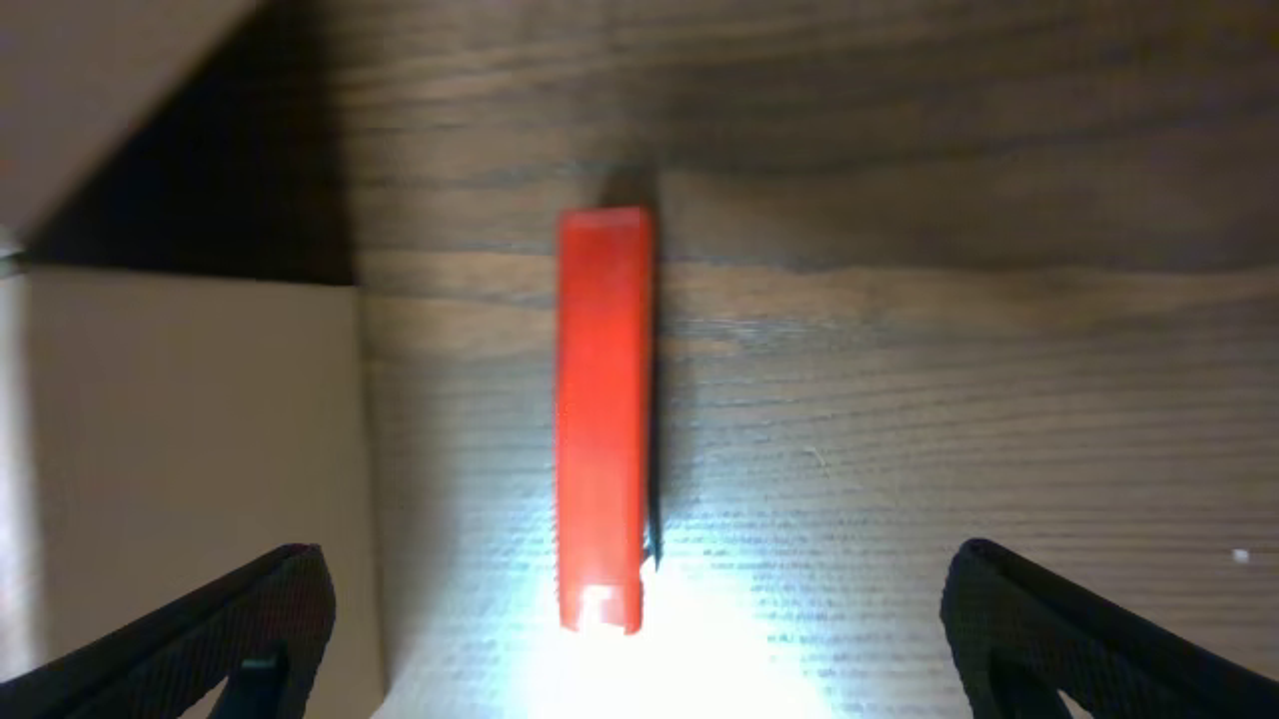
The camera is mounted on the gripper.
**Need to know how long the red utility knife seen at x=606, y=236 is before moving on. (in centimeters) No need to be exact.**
Around 10 cm long.

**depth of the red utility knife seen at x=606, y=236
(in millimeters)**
Looks like 154 mm.

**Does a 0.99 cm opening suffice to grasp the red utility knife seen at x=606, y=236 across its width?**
no

